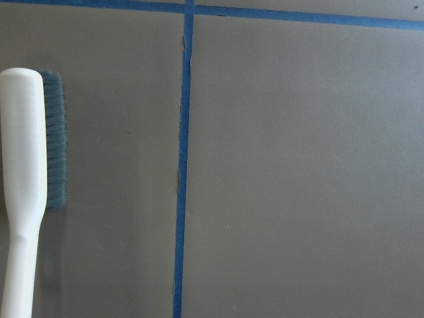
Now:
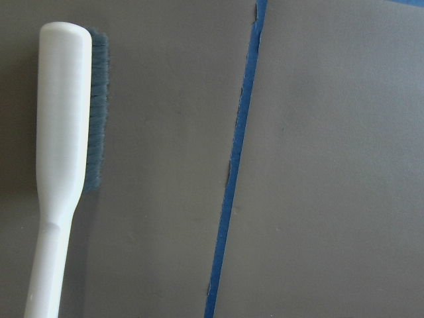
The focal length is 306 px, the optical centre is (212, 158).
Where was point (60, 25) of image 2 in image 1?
[15, 70]
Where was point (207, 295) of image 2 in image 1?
[173, 293]
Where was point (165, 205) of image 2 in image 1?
[125, 214]
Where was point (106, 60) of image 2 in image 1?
[61, 95]
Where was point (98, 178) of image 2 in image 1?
[63, 197]
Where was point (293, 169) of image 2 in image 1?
[235, 171]
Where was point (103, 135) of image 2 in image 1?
[64, 158]
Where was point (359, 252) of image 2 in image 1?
[304, 239]
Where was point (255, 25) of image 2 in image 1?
[185, 53]
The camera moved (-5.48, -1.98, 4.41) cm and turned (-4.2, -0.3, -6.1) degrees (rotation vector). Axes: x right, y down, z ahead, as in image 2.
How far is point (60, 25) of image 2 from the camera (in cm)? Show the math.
Same point in image 1: (15, 70)
Lens distortion: small
With the camera's turn undone = (15, 70) rotated by (4.2, 0.3, 6.1) degrees = (24, 24)
Parallax in x = 24 - 60 = -36 px
Pixels from centre = 24 - 212 = -188 px
Depth = (focal length · move right - pixels from centre · move ahead) / parallax = (306 · (-5.48) - (-188) · 4.41) / (-36) = (-1676.88 - (-829.08)) / (-36) = -847.8 / (-36) = 23.5 cm
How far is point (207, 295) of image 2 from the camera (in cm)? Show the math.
Same point in image 1: (173, 293)
Lens distortion: small
With the camera's turn undone = (173, 293) rotated by (4.2, 0.3, 6.1) degrees = (163, 262)
Parallax in x = 163 - 207 = -44 px
Pixels from centre = 163 - 212 = -49 px
Depth = (focal length · move right - pixels from centre · move ahead) / parallax = (306 · (-5.48) - (-49) · 4.41) / (-44) = (-1676.88 - (-216.09)) / (-44) = -1460.79 / (-44) = 33.2 cm
